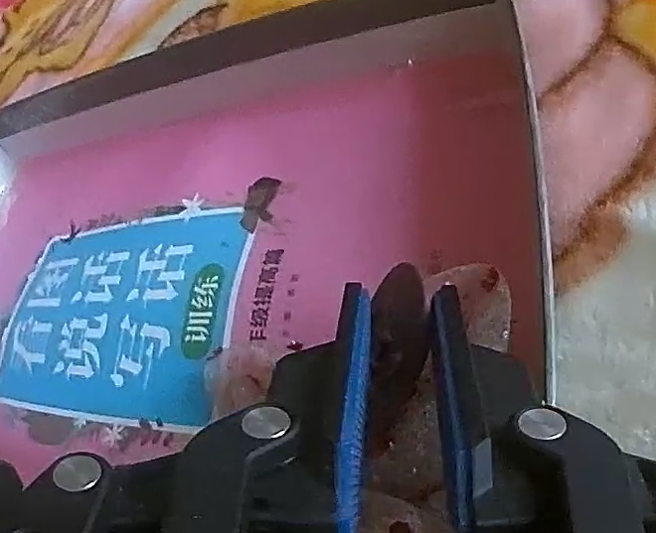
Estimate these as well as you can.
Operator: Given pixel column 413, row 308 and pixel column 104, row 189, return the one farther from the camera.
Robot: pixel column 104, row 189
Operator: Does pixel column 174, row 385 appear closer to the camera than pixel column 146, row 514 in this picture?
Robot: no
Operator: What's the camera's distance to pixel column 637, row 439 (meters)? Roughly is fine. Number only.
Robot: 0.13
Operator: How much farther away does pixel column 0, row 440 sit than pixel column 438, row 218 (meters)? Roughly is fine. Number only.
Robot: 0.03
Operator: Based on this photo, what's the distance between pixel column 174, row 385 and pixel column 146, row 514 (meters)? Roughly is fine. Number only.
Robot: 0.12
